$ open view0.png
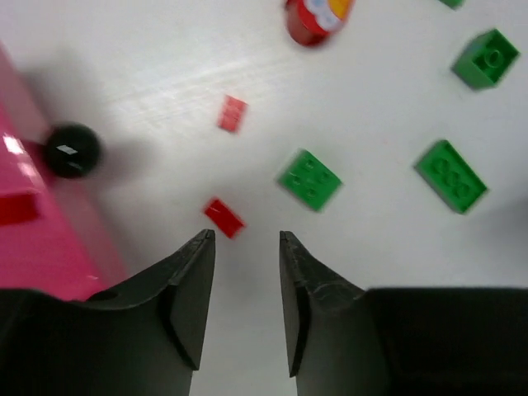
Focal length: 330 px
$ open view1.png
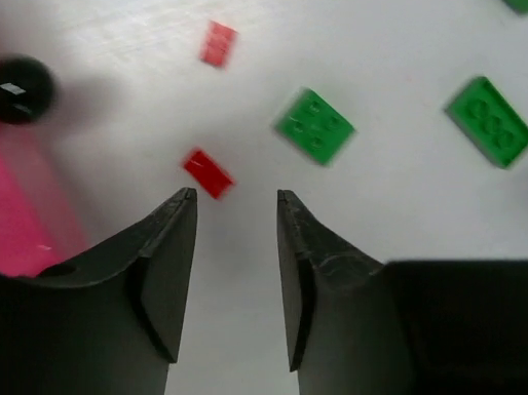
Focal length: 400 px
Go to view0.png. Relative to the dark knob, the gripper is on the right.
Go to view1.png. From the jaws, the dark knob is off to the left as seen in the photo.
